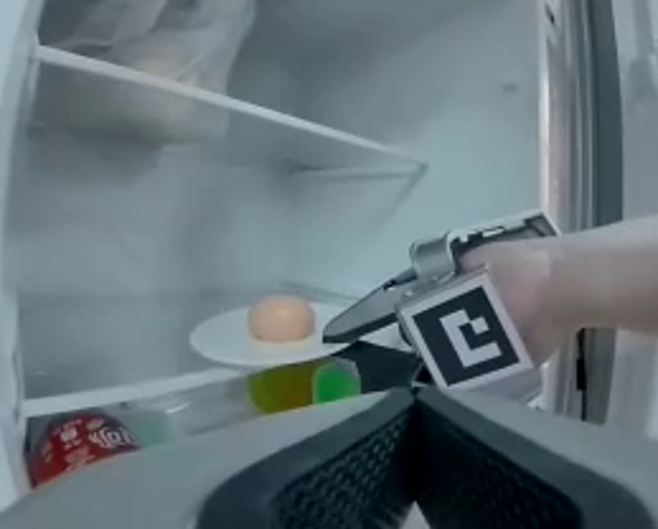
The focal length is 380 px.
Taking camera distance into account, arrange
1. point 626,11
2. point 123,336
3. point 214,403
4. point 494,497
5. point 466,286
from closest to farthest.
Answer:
1. point 494,497
2. point 466,286
3. point 626,11
4. point 123,336
5. point 214,403

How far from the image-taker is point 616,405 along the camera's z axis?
0.32 metres

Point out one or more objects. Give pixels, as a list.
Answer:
- plate (224, 342)

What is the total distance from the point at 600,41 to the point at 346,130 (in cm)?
36.9

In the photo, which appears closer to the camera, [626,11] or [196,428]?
[626,11]

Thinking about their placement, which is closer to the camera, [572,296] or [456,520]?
[456,520]

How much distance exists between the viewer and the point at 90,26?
0.32m

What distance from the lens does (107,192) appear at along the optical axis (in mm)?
477

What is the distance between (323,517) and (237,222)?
0.56 metres

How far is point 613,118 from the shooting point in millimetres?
294

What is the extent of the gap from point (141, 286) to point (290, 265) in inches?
9.31

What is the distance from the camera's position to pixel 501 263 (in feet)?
0.68

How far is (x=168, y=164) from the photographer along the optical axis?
1.725 feet

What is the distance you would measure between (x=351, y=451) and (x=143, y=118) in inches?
14.99

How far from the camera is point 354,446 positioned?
0.09 metres

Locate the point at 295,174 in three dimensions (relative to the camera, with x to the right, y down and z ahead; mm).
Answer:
(-58, -149, 639)

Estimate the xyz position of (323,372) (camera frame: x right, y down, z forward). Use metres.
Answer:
(-0.009, 0.134, 0.483)

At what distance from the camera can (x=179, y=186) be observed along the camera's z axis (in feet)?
1.77
